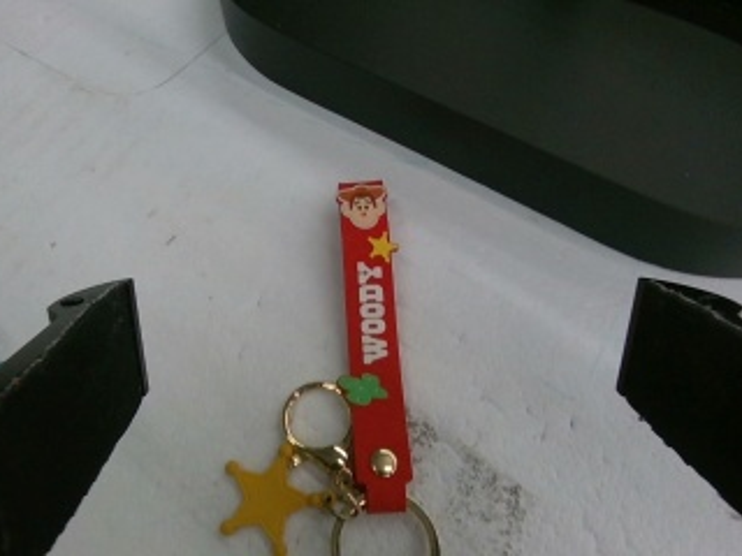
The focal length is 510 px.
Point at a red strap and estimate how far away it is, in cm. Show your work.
Location: (379, 434)
Edges: (358, 185), (382, 510)
Size in pixels = sqrt((382 - 358)^2 + (510 - 185)^2) = 326 px
Physical size: about 10.4 cm
Depth = focal length * physical size / size in pixels = 510 * 10.4 / 326 = 16.3 cm
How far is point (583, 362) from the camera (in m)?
0.163
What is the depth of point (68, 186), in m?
0.198
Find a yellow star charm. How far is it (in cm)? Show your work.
Location: (270, 496)
Edges: (226, 466), (288, 514)
Size in pixels = sqrt((288 - 226)^2 + (514 - 466)^2) = 78 px
Physical size: about 2.3 cm
Depth = focal length * physical size / size in pixels = 510 * 2.3 / 78 = 15.0 cm
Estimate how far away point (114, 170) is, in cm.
20.1
